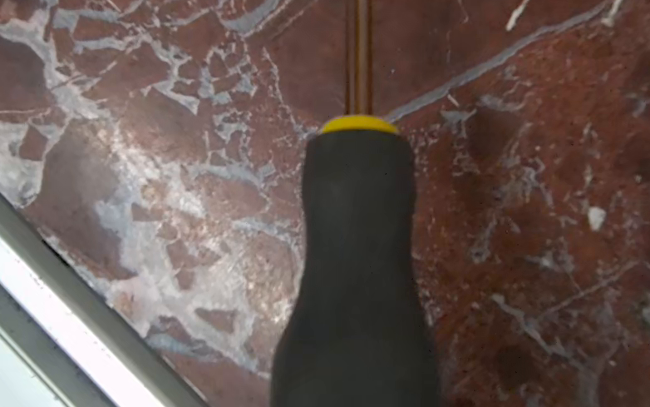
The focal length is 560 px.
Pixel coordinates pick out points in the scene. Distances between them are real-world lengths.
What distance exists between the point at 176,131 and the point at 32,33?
0.155 feet

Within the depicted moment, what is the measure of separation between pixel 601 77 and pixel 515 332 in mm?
60

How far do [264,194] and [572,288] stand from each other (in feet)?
0.252

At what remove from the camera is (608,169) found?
0.421 ft

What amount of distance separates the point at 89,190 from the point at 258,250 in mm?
48

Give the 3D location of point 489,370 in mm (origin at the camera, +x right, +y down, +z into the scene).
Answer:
(40, 37, 136)

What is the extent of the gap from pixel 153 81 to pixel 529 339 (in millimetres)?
111

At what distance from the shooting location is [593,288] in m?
0.131

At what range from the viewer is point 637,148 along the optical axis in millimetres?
127

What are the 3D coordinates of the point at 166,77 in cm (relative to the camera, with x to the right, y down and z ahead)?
(-4.1, -3.1, 14.5)

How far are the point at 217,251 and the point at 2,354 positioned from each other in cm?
6.5

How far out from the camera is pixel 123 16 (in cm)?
14.5

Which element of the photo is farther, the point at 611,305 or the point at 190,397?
the point at 190,397

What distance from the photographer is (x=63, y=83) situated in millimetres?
150

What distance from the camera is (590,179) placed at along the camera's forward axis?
129 mm

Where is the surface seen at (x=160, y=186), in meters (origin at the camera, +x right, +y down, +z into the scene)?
(-0.042, -0.005, 0.147)

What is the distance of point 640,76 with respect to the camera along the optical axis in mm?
125

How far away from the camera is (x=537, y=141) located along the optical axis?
0.130 meters

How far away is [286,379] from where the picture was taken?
75mm
